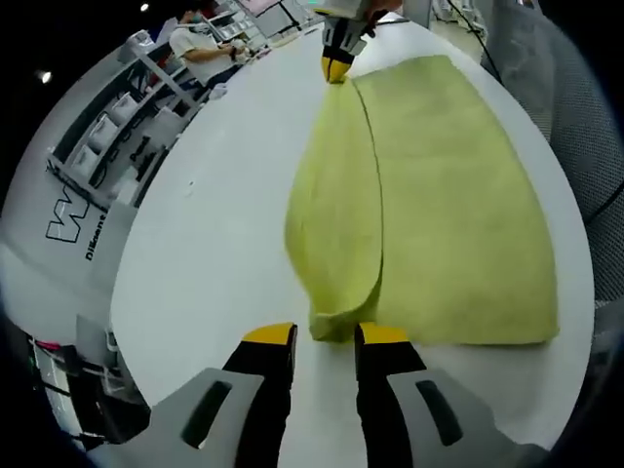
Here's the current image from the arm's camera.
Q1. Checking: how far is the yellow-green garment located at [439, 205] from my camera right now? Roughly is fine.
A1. Depth: 14 centimeters.

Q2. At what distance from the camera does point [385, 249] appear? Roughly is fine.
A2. I'd say 14 centimeters.

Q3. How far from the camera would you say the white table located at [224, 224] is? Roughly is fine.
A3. The camera is 25 centimeters from the white table located at [224, 224].

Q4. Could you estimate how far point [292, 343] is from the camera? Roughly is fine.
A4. Around 9 centimeters.

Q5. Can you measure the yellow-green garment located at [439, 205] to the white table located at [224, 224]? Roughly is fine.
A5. Just about 24 centimeters.

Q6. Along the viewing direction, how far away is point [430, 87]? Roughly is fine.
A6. Somewhere near 19 centimeters.

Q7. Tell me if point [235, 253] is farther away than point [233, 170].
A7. no

